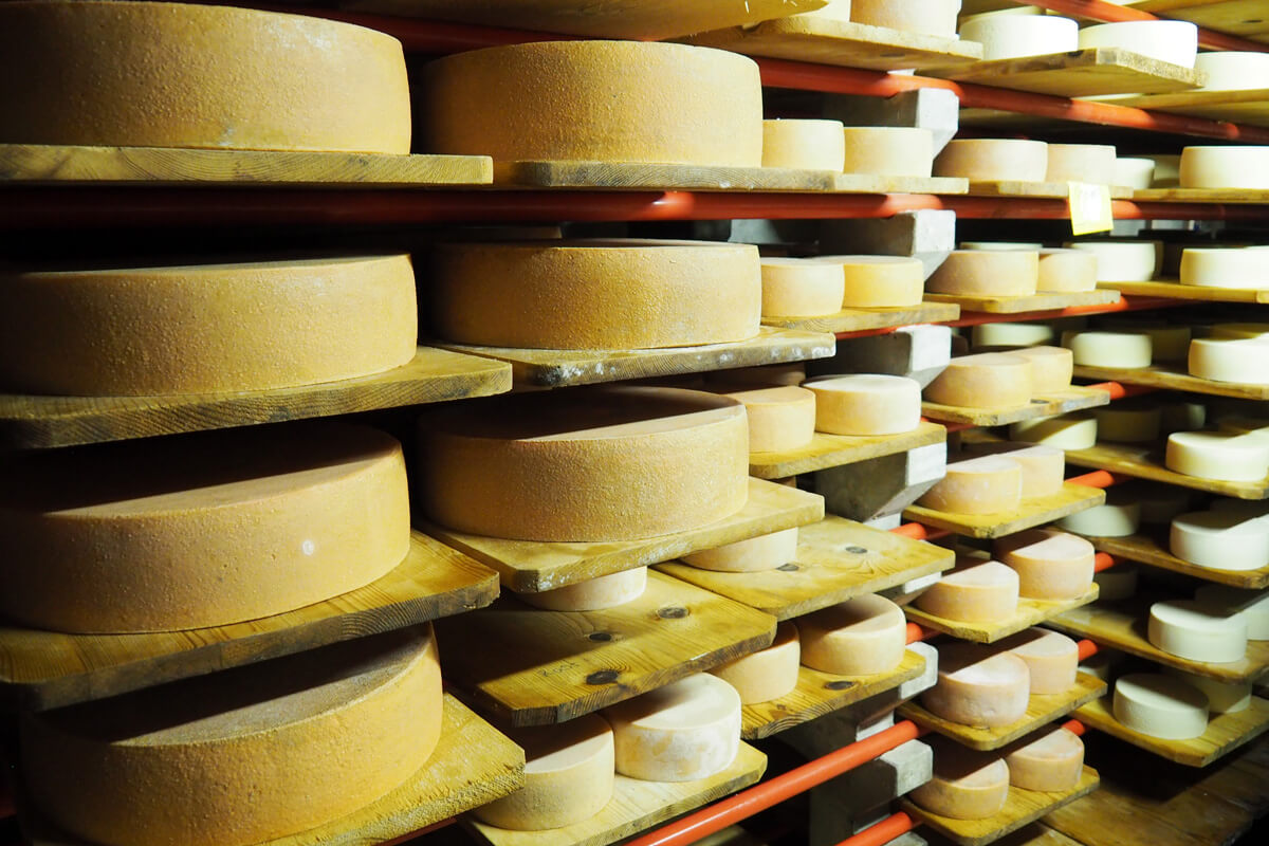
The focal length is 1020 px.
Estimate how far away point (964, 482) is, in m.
2.738
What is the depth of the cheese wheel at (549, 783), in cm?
178.3
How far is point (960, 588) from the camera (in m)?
2.744
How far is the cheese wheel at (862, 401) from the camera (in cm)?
231.4
